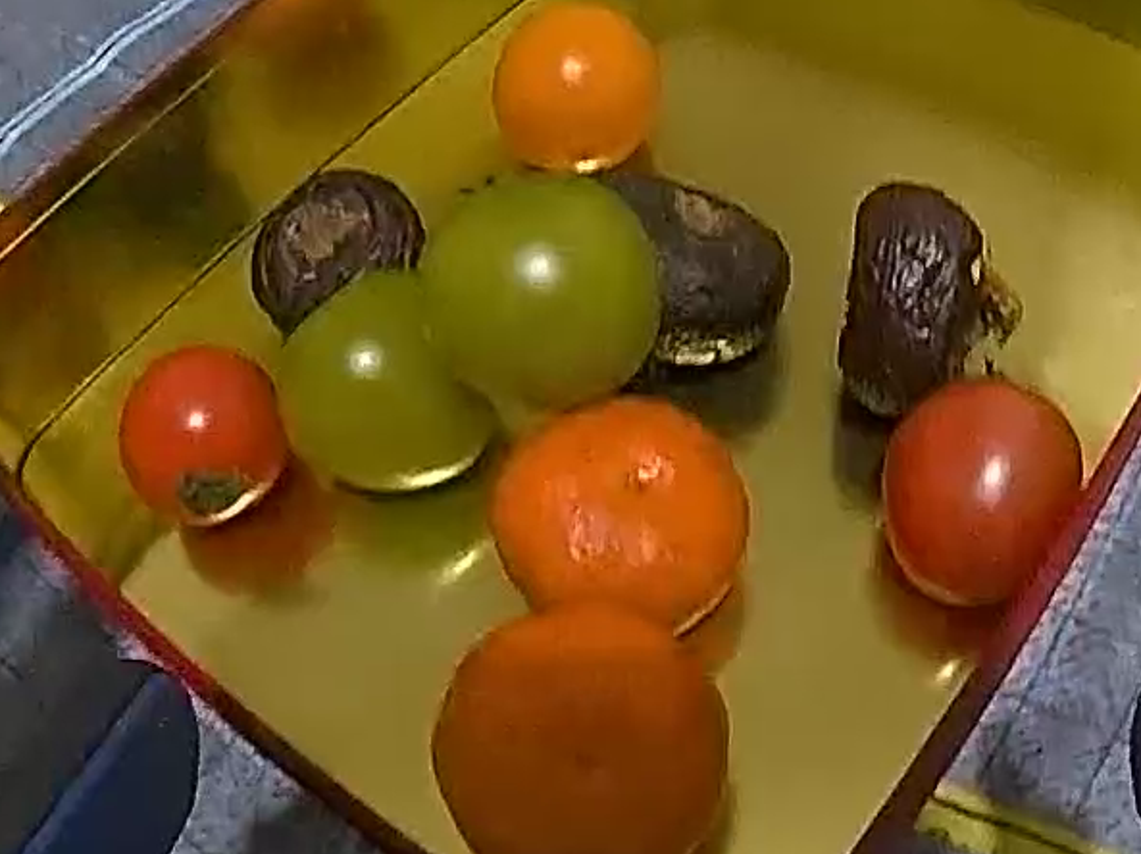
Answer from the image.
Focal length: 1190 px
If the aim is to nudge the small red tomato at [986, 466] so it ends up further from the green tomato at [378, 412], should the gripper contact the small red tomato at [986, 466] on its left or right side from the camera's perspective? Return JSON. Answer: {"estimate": "left"}
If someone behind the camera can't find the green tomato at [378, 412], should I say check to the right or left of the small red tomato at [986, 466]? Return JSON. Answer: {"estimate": "left"}
